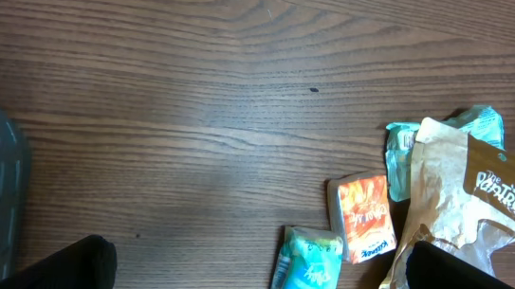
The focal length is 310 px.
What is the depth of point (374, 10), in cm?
30.9
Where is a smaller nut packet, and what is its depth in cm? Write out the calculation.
Pixel: (358, 201)
Endpoints: (330, 222), (389, 213)
Apparent size = √((389 - 330)² + (222 - 213)²) = 60 px
Actual size ≈ 5.5 cm
Depth = focal length · actual size / apparent size = 310 · 5.5 / 60 = 28.4 cm
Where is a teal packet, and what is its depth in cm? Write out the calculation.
Pixel: (309, 261)
Endpoints: (276, 267), (337, 279)
Apparent size = √((337 - 276)² + (279 - 267)²) = 62 px
Actual size ≈ 5.4 cm
Depth = focal length · actual size / apparent size = 310 · 5.4 / 62 = 27.0 cm
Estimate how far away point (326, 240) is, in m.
0.267
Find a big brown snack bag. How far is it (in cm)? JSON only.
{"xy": [487, 203], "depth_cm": 25.7}
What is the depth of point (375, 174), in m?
0.308
